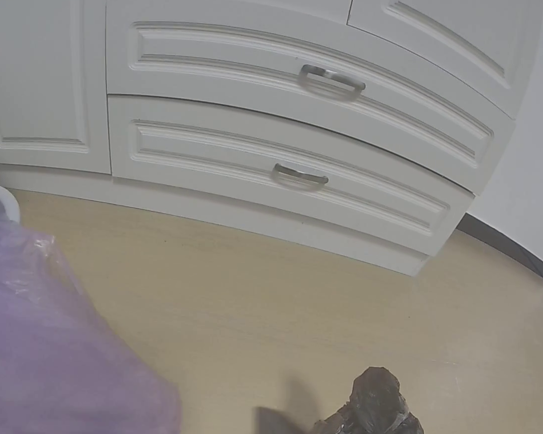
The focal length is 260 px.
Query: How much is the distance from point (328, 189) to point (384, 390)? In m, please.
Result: 0.404 m
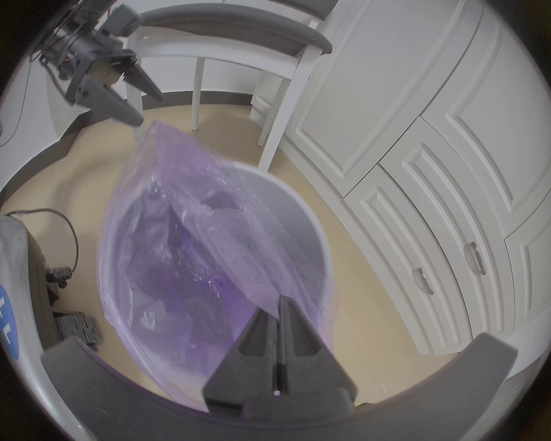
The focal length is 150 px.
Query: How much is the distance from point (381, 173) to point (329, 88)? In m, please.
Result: 0.348 m
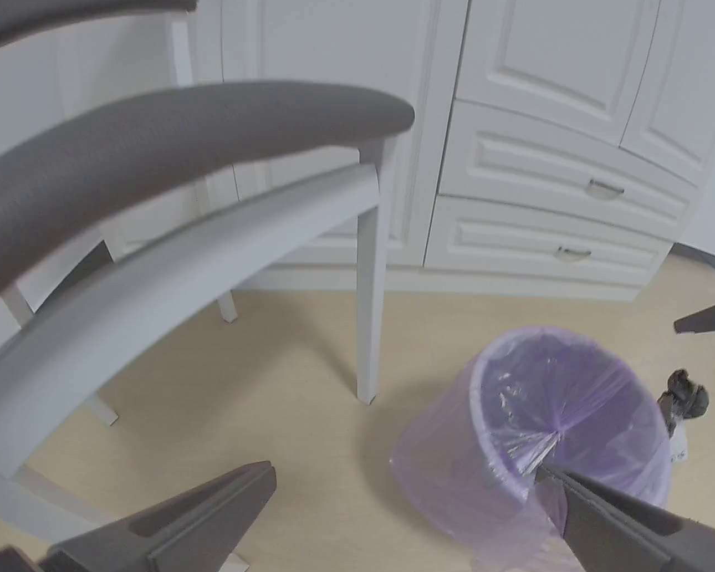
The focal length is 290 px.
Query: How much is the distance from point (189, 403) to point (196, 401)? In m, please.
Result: 0.014 m
